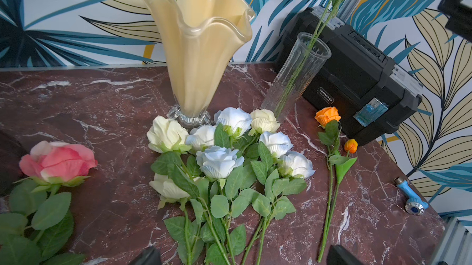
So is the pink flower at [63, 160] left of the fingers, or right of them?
Left.
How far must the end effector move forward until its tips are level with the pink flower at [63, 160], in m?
0.155m.
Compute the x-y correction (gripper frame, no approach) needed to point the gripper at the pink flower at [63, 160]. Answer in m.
0.255m to the left, 0.033m down.
